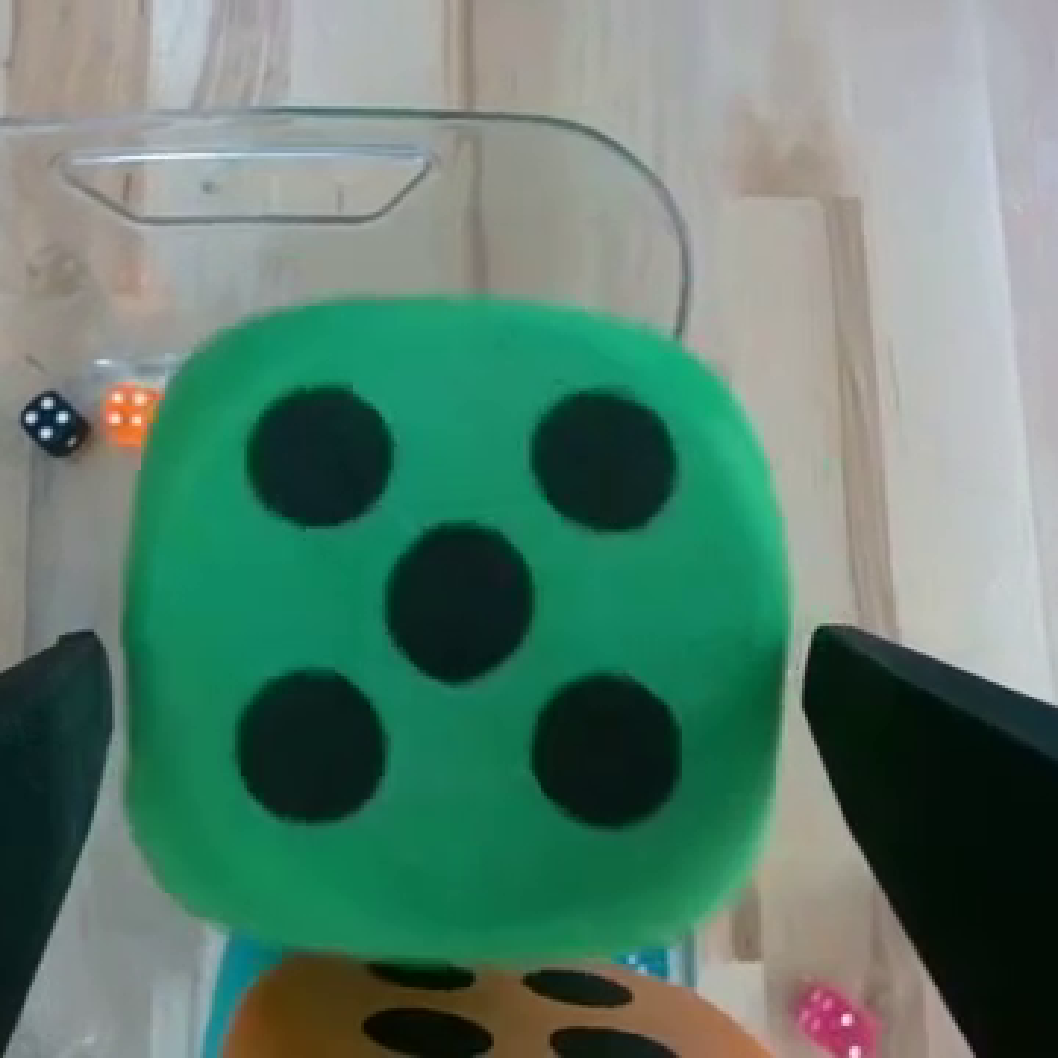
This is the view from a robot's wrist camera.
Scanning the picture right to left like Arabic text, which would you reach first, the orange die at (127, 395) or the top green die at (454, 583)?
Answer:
the top green die
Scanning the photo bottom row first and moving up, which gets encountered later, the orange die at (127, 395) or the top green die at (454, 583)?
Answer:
the orange die
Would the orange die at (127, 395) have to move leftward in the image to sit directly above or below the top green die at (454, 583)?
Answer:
no
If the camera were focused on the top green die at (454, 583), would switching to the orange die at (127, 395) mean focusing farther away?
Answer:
yes
